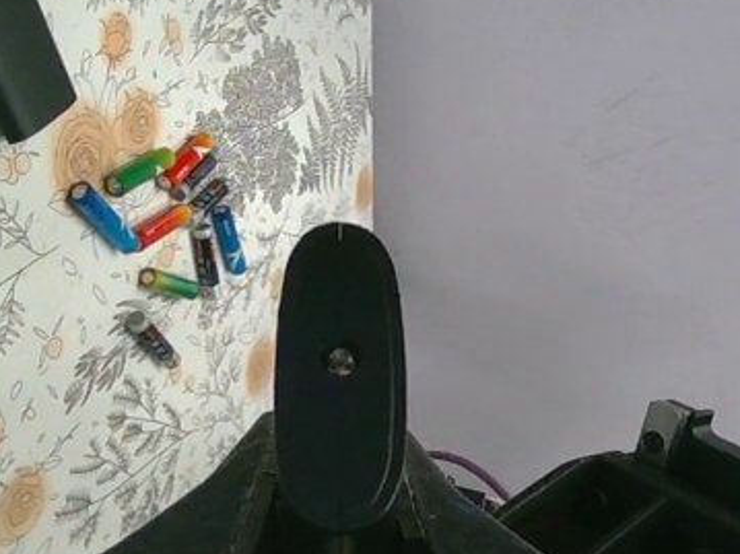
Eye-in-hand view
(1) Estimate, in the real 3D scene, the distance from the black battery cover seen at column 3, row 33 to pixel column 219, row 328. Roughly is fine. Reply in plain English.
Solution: roughly 22 cm
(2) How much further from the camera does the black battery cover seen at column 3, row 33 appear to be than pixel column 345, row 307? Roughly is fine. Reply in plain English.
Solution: Roughly 18 cm.
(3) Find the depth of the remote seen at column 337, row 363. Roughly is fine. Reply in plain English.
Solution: 9 cm or so.
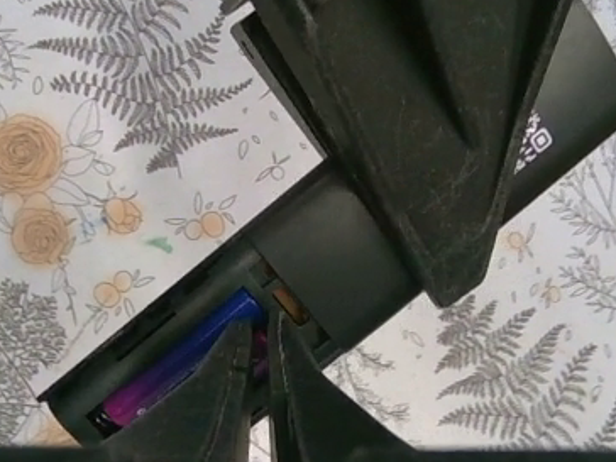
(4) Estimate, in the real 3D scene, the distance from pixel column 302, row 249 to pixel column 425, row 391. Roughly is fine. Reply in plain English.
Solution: roughly 21 cm
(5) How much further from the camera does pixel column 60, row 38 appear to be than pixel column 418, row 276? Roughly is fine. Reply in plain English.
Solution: Roughly 18 cm.
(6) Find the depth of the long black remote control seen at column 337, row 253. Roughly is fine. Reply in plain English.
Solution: 15 cm or so.
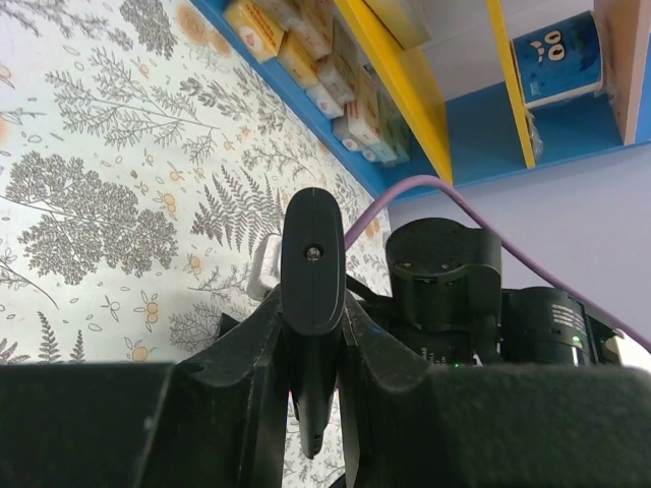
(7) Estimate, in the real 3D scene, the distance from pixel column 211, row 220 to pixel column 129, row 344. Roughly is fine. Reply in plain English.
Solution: roughly 14 cm
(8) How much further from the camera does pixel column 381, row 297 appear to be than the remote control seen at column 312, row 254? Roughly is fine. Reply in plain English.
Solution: Roughly 22 cm.
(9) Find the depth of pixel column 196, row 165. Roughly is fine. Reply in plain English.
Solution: 38 cm or so.
